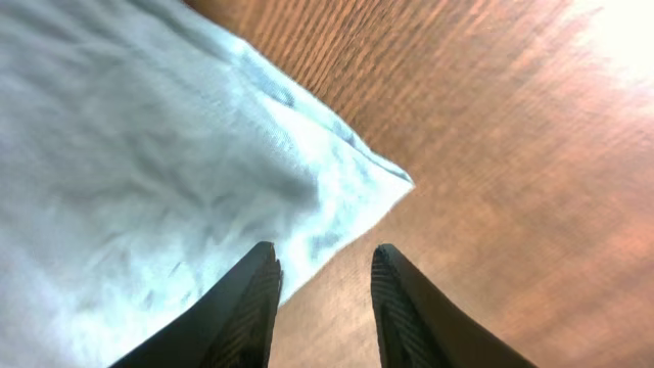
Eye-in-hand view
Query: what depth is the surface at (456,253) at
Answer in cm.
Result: It's roughly 13.8 cm from the lens.
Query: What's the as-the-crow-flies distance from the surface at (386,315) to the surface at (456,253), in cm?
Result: Around 6.6 cm.
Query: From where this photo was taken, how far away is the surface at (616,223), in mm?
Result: The camera is 119 mm from the surface at (616,223).
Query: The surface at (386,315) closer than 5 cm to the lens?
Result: No.
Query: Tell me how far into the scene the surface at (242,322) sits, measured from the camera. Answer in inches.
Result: It's roughly 2.7 in from the lens.
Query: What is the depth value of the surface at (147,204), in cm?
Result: The depth is 14.7 cm.
